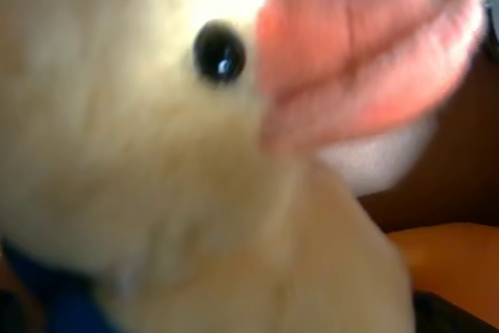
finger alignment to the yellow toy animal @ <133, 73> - left by 1 cm, up by 6 cm
